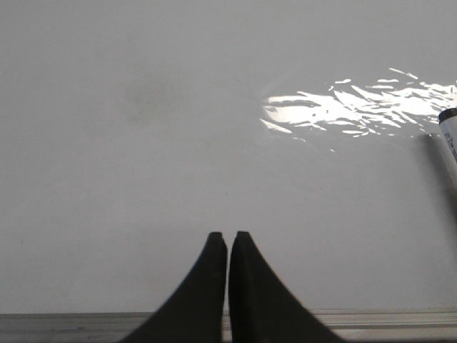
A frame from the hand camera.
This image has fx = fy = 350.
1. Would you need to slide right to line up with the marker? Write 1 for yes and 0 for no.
1
